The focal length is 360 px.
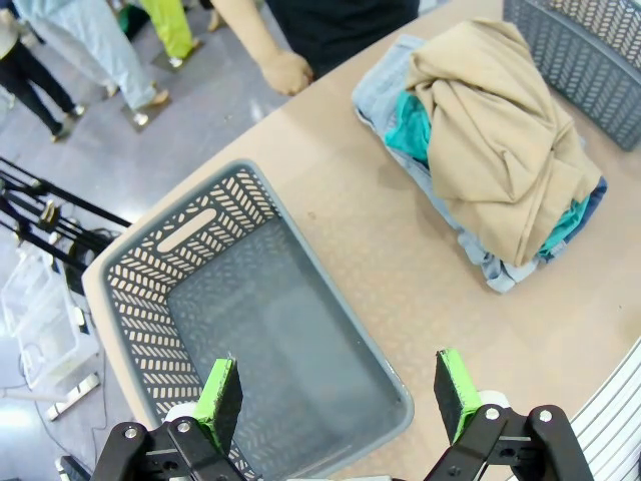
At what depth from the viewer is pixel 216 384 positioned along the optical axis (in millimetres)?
116

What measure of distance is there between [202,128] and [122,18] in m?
1.510

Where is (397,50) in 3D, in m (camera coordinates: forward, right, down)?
(0.463, 0.110, -0.271)

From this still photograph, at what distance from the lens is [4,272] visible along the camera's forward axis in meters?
1.888

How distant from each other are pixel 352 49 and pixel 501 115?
44.0 centimetres

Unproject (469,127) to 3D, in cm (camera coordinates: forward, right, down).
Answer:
(32.3, 14.5, -11.0)

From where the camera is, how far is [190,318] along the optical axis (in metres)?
0.459

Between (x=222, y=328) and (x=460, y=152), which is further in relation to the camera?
(x=222, y=328)

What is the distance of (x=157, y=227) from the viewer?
37.5cm

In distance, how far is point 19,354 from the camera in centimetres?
160.6

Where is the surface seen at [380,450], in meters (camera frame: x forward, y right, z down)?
(0.356, 0.067, 0.232)

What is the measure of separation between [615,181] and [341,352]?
439 mm

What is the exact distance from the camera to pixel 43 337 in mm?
1561

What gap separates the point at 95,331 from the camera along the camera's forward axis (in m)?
1.560

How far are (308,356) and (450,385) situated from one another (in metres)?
0.314

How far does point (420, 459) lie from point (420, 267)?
0.732ft

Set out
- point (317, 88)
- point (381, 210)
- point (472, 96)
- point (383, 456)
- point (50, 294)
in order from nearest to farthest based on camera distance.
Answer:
1. point (472, 96)
2. point (383, 456)
3. point (381, 210)
4. point (317, 88)
5. point (50, 294)

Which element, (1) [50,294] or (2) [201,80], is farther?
(2) [201,80]

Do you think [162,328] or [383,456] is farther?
[162,328]

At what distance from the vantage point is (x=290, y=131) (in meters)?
0.523

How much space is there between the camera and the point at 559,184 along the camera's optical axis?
0.298 metres

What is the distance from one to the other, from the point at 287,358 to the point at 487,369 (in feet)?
0.754

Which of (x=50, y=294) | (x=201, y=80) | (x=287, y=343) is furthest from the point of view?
(x=201, y=80)
